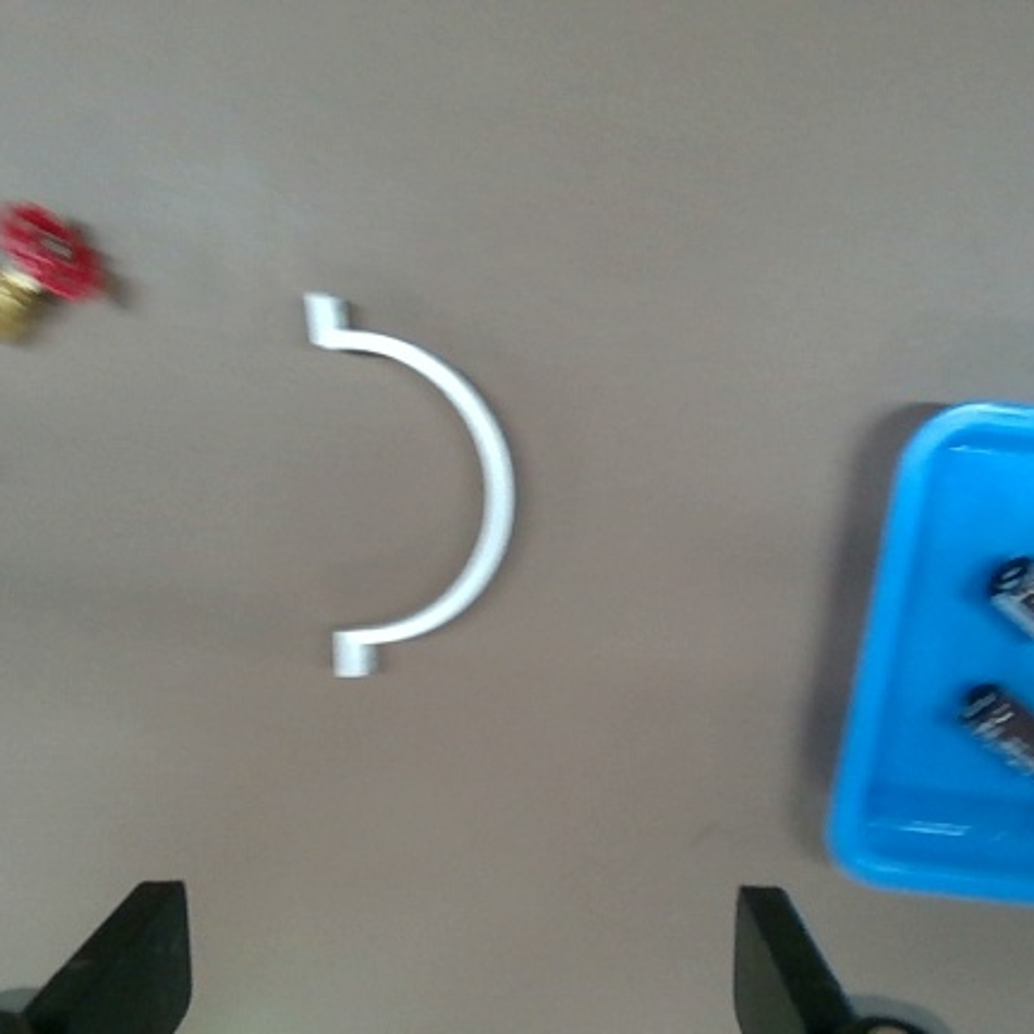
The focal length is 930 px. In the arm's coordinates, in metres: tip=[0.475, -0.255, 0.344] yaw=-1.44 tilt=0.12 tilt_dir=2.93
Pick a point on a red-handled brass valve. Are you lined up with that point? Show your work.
Red-handled brass valve: pixel (51, 262)
Going straight down, the gripper lands at: (525, 571)
Gap right in the picture ≈ -0.222 m
Gap up in the picture ≈ 0.162 m
Picture right, in the arm's axes = (cos(yaw), sin(yaw)) = (cos(-1.44), sin(-1.44)) = (0.130, -0.991)
Picture up, in the arm's axes = (-sin(yaw), cos(yaw)) = (0.991, 0.130)
Move = gap right × picture right + gap up × picture up = -0.222 × (0.130, -0.991) + 0.162 × (0.991, 0.130) = (0.132, 0.241) m
Target = tip + move = (0.475, -0.255) + (0.132, 0.241) = (0.607, -0.014) m
Distance to move = √(0.132² + 0.241²) = 0.275 m
Lined up (within 0.02 m)? 0.275 ≥ 0.02, so no
